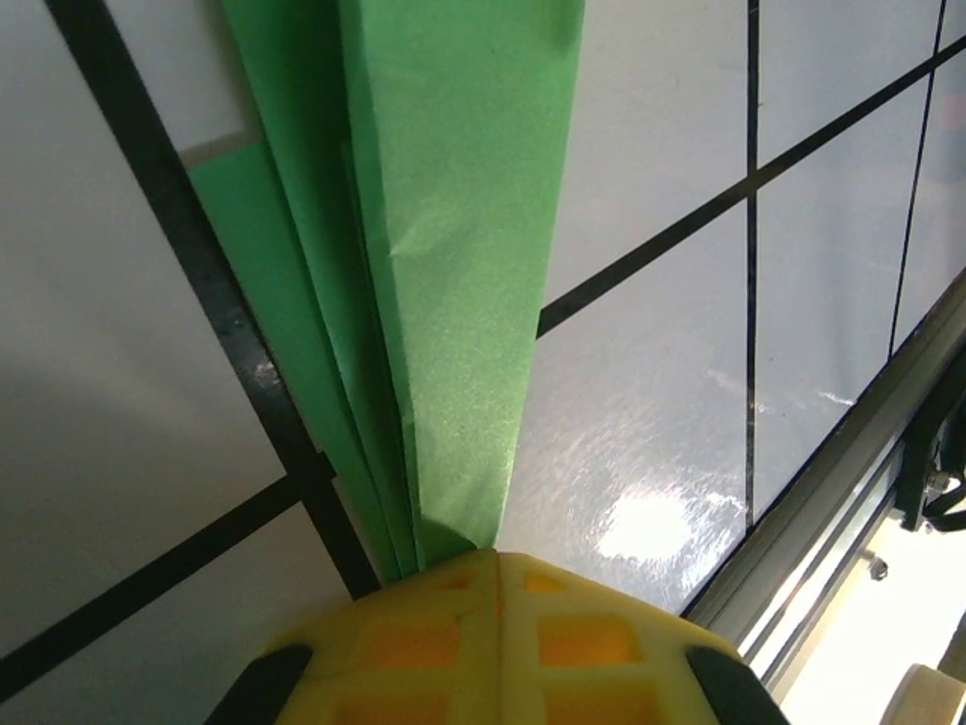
> Operator question: how far should I jog the arm left/right and up/down to center on the folded green plane near [452, 228] (centimeters)? Leave out the unit. Count right and down as positive.
-0.4, -5.7
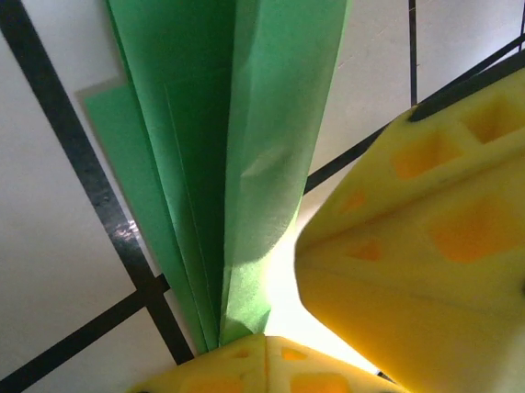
> Operator question: how far should I jog the arm left/right and up/down to center on the green layers near [229, 138] (centimeters)? Leave out the unit. Count right and down as positive.
-0.6, -5.8
